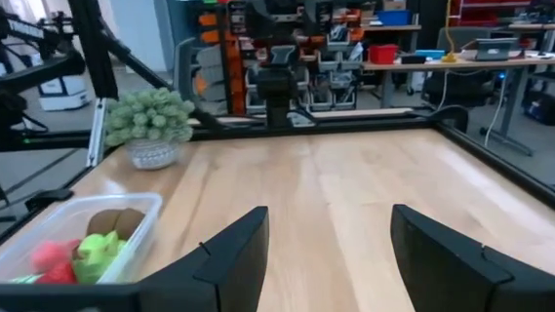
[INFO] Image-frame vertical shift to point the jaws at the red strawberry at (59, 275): down
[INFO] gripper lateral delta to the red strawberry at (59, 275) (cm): left by 22.3
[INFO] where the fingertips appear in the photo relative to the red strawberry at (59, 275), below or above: above
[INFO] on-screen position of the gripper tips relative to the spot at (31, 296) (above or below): above
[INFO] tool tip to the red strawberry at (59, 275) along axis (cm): 12.9
